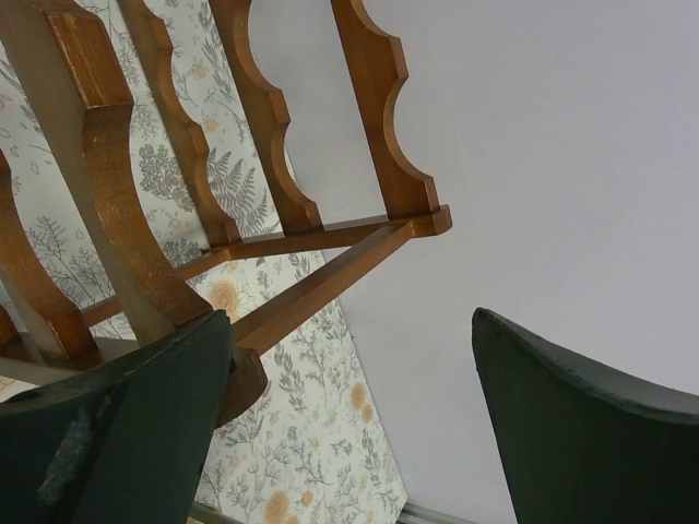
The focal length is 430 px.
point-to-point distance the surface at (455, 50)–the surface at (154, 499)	43 centimetres
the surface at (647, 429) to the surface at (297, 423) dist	53 centimetres
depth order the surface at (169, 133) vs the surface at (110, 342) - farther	the surface at (169, 133)
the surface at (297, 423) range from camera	55 centimetres
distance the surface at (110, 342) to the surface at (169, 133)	27 centimetres
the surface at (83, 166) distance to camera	14 centimetres
